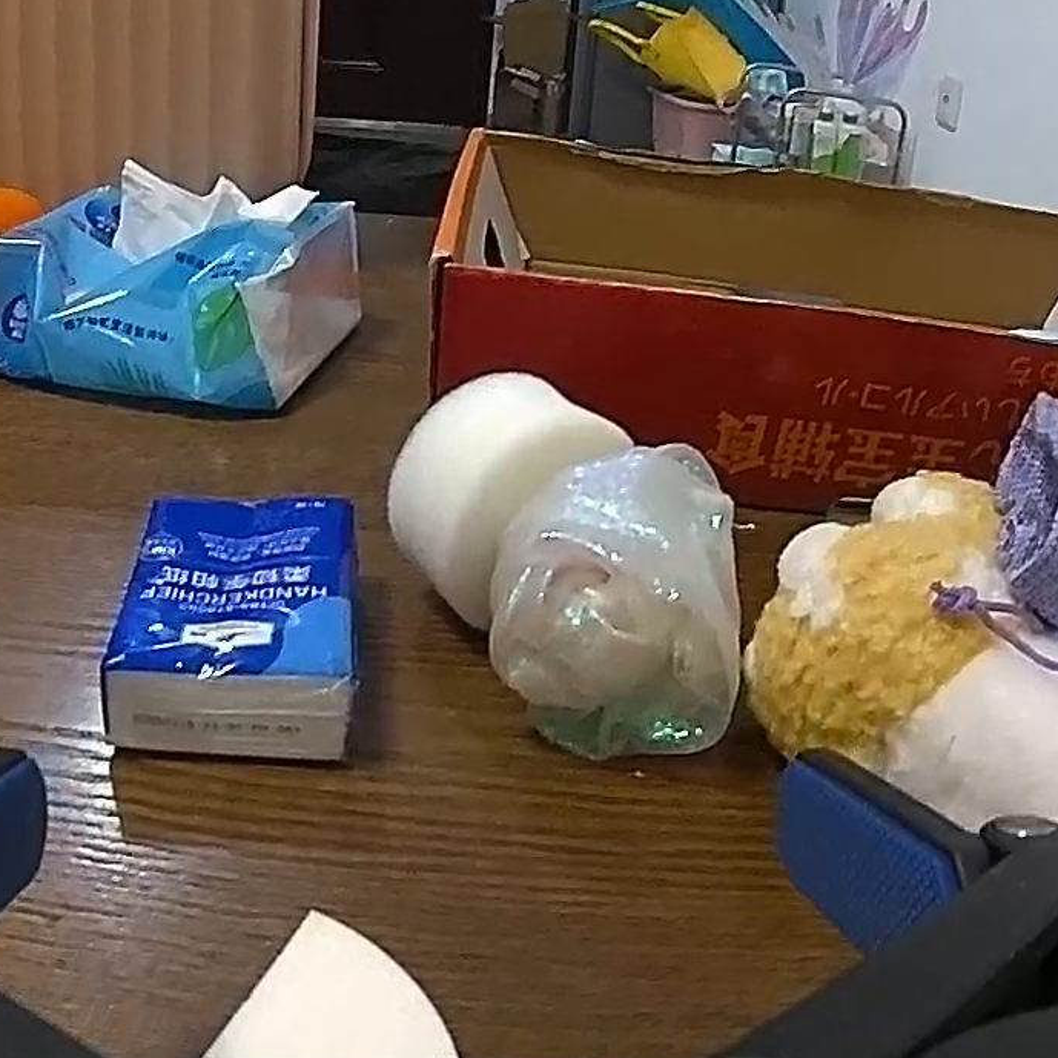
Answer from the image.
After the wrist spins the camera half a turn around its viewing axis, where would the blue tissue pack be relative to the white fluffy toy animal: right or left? right
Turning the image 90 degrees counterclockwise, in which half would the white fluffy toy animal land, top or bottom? top
